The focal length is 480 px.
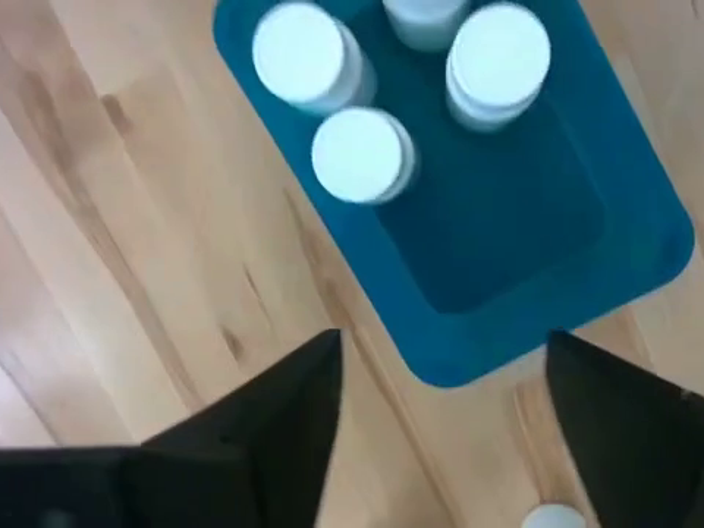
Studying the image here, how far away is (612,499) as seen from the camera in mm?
75

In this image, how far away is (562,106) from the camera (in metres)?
0.228

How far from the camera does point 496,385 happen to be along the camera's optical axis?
26.1cm

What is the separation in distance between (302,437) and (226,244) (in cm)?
21.3

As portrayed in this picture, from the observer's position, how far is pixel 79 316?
303 mm

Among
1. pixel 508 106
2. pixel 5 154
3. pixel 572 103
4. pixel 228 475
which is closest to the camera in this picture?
pixel 228 475

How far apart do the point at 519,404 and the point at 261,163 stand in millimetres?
196

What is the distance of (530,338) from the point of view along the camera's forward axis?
19.8 centimetres

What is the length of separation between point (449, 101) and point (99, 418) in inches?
11.14

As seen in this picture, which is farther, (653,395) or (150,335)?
(150,335)

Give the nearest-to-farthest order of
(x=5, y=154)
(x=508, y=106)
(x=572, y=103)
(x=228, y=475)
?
(x=228, y=475) → (x=508, y=106) → (x=572, y=103) → (x=5, y=154)

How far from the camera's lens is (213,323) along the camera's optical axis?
0.941 ft

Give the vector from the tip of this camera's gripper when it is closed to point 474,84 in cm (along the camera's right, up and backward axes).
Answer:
(2.3, 8.6, -6.2)

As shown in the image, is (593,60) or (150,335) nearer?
(593,60)

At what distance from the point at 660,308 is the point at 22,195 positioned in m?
0.365

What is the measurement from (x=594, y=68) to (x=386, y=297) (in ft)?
0.411

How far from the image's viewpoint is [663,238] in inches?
7.01

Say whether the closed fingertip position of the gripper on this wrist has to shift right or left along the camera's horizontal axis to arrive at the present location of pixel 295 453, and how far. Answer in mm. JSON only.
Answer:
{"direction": "left", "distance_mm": 30}

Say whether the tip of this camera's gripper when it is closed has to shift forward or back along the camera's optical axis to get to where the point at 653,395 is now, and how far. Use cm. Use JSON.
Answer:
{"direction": "back", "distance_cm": 4.0}

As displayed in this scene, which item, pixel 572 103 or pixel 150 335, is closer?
pixel 572 103

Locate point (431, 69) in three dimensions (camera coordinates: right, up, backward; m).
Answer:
(0.041, 0.098, -0.237)

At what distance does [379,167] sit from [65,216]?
20.8cm

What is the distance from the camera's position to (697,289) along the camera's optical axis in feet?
0.756

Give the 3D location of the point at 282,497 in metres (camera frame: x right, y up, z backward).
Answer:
(-0.010, -0.033, -0.069)

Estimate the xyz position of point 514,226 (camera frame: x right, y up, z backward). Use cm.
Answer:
(8.6, 2.0, -24.3)

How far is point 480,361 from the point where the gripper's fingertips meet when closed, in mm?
104

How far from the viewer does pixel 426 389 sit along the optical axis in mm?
269
